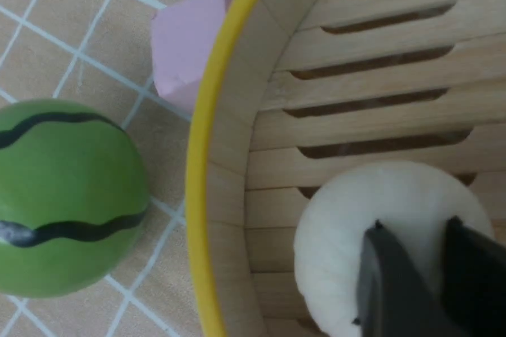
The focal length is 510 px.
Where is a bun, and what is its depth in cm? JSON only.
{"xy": [351, 224], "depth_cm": 12.0}
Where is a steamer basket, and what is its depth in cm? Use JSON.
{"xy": [406, 101], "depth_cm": 17.2}
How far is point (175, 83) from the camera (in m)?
0.201
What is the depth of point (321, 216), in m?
0.128
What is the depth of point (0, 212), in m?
0.177
